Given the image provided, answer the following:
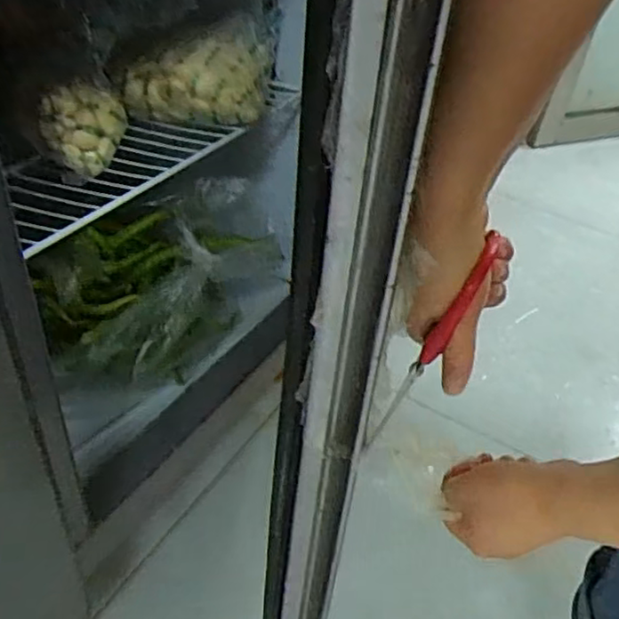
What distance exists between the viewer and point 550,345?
4.186 feet

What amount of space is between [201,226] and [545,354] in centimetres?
73.8

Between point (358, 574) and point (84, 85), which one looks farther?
point (358, 574)

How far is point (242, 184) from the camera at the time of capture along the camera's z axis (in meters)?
0.88

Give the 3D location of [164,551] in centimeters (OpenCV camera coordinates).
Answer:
(-19.0, 31.7, 85.6)

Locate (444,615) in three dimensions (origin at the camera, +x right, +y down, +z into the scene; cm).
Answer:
(17.3, 39.2, 83.6)

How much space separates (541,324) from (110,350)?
0.89 m

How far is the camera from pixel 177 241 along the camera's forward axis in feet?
2.86

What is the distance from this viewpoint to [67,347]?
781 millimetres

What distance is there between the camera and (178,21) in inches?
28.94

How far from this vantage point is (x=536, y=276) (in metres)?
1.44

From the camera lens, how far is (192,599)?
0.82 m

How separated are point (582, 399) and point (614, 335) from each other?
21.6 cm

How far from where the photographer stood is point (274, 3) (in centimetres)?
80.2

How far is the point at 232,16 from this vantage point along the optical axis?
781 mm

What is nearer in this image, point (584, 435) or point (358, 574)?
point (358, 574)

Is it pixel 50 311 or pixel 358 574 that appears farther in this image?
pixel 358 574

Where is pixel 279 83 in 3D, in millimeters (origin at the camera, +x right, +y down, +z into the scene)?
(-39, -296, 854)

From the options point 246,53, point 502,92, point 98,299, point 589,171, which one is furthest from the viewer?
point 589,171

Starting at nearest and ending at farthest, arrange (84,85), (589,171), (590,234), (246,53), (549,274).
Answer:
(84,85)
(246,53)
(549,274)
(590,234)
(589,171)

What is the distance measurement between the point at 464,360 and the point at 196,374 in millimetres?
573

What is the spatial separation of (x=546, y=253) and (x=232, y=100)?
3.380 ft

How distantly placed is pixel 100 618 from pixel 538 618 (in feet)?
1.78
